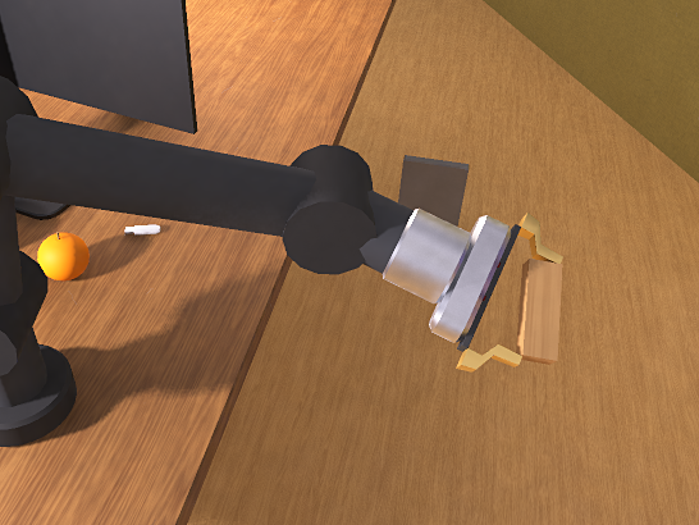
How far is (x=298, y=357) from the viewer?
6.504 ft

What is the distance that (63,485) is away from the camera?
0.641 m

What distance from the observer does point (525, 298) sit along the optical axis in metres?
0.631

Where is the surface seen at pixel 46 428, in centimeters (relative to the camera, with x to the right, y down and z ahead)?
(-29.6, 16.2, 67.2)

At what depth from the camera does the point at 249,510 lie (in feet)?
5.337

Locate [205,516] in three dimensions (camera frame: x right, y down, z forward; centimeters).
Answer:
(-33.1, 58.1, 160.7)

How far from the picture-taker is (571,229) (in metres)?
2.502

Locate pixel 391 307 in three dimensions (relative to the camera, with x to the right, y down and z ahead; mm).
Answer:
(125, 137, 2156)

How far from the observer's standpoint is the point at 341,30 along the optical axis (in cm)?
146.0

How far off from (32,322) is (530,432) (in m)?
1.481

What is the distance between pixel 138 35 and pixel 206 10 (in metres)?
0.792

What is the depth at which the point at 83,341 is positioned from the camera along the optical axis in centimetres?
77.5

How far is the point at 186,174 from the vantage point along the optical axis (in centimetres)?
55.2

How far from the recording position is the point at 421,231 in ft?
2.001
